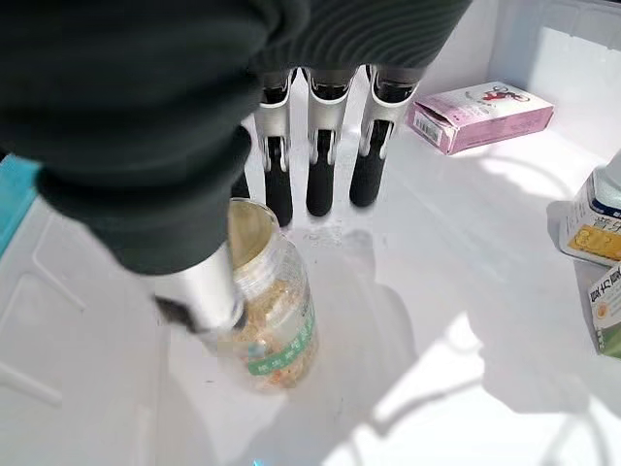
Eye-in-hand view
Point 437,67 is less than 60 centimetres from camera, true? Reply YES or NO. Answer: YES.
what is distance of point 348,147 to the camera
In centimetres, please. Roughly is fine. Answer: Estimated at 29 centimetres.
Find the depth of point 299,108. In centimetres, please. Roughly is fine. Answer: Depth: 29 centimetres.
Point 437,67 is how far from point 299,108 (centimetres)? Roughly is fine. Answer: Estimated: 15 centimetres.
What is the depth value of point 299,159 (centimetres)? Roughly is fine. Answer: That's 28 centimetres.
